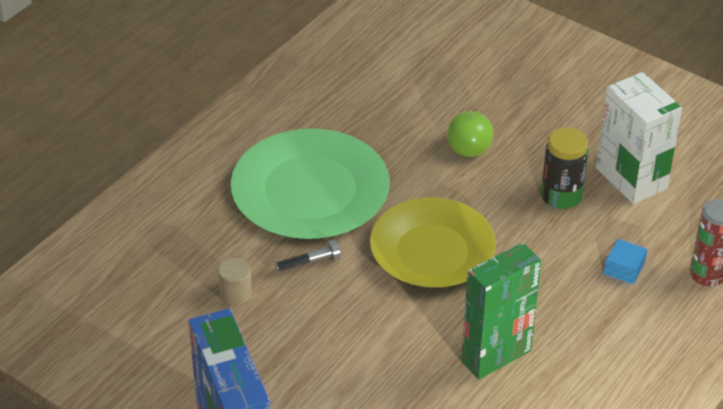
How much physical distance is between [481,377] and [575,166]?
0.372 metres

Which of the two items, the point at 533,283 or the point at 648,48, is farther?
the point at 648,48

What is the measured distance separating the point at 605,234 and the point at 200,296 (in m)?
0.609

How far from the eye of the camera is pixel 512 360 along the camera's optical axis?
7.836 ft

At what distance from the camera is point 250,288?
96.86 inches

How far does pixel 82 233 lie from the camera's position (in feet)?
8.410

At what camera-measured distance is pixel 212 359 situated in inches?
84.19

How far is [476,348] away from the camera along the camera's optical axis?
91.80 inches

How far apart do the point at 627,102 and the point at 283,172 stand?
53.5 cm

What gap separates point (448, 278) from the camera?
8.165 ft

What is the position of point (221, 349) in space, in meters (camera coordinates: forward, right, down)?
(2.149, -0.175, 0.182)

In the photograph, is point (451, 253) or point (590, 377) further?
point (451, 253)

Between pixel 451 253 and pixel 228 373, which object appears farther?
pixel 451 253

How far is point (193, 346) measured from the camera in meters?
2.203

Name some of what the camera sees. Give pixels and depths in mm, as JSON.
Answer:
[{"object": "jar", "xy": [564, 168], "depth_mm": 2538}]

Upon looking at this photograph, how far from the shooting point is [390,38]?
2893mm

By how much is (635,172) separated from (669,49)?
1458mm

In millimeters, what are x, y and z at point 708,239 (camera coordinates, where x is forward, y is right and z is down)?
(2425, 489, 49)
